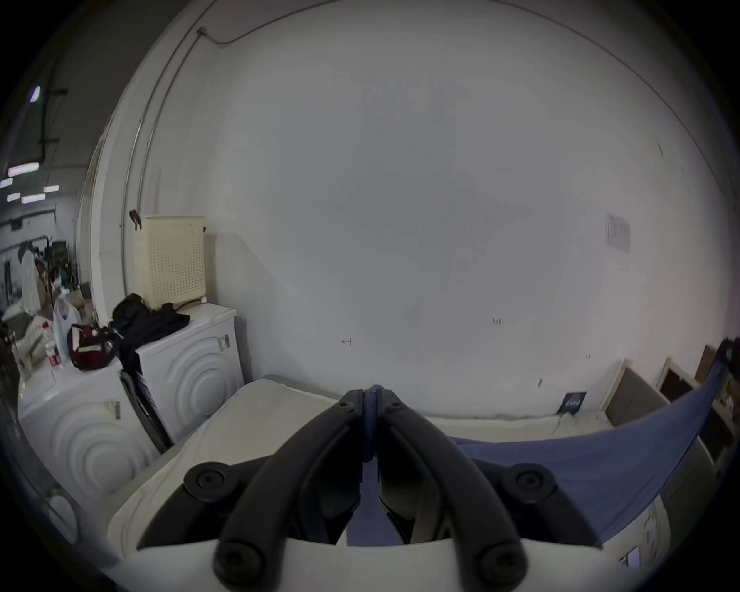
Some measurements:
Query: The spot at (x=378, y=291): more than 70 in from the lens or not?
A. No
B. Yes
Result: A
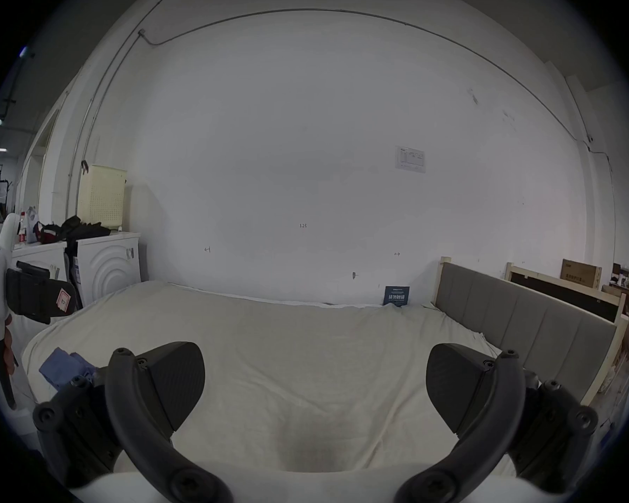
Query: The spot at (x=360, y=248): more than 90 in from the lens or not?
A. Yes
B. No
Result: B
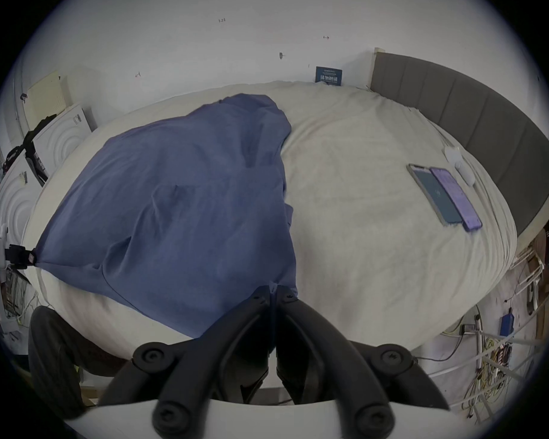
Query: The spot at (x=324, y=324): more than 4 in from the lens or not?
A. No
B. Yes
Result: A
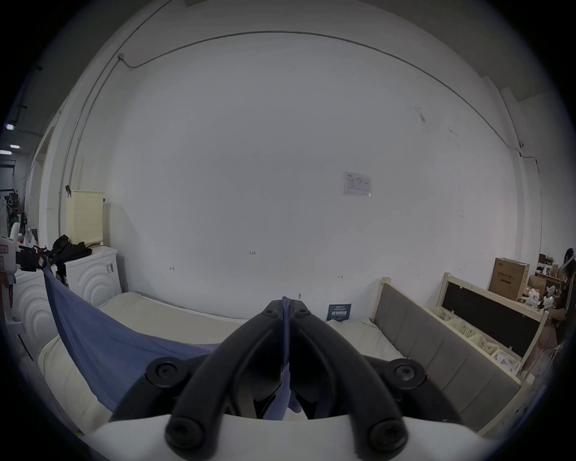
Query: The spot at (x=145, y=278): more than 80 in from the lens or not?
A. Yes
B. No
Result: B
